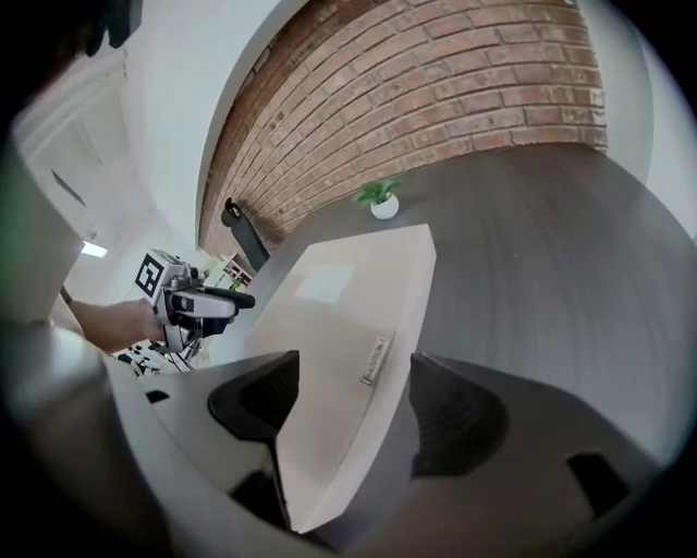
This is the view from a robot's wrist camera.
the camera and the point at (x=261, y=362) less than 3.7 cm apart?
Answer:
no
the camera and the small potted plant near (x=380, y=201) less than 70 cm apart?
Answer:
yes
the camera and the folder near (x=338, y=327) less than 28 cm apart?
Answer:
yes
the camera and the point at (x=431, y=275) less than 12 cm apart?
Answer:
no
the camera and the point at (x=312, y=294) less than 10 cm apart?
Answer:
no
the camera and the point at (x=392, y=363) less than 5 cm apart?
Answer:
no
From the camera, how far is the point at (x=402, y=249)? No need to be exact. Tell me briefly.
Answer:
The point at (x=402, y=249) sits 18 cm from the camera.
